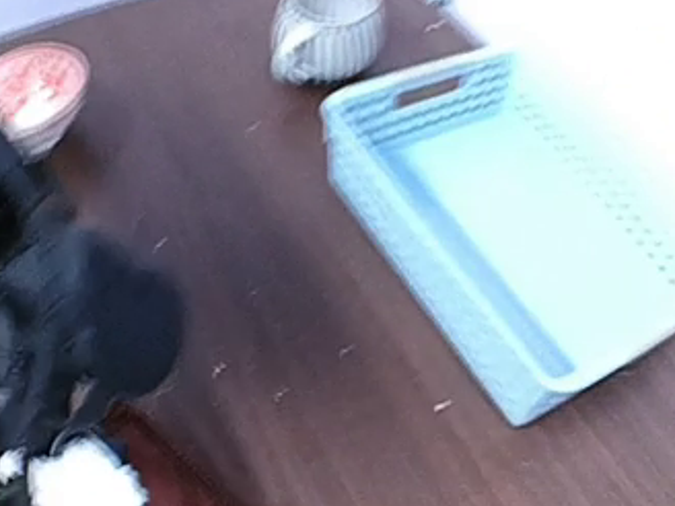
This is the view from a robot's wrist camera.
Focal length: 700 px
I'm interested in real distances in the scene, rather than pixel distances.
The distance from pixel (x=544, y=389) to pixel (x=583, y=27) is 40.5 cm.
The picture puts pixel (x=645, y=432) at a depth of 47.4 cm.
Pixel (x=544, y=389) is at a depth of 41.2 cm.
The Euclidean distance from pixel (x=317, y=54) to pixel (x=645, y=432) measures 43.1 cm.
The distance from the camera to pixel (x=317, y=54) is 62.8 cm.
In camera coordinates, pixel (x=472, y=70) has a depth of 59.7 cm.
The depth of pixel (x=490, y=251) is 56.0 cm.
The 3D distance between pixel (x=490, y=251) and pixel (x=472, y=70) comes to 16.5 cm.
